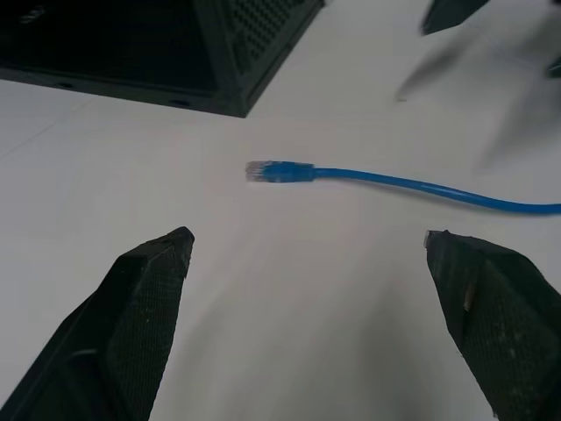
### Now determine: the point at [485, 146] or the point at [346, 263], which is farther from the camera?
The point at [485, 146]

### The point at [495, 196] to the point at [152, 258], how far in millimeters? A rough figure will do. Spell it out.
One hundred seventy-three millimetres

### How much distance separates the camera from the point at [206, 21] in millimeters? A rough figure will do. Spell it out.
Two hundred six millimetres

### How far apart, point to point, are the point at [485, 146] and the point at [512, 212] in millimeters? A rough figure will do. Spell it out.
Forty-eight millimetres

### What distance separates the point at [530, 334] from the point at [346, 263] in millimeters? A rough figure will do. Spell it out.
One hundred five millimetres

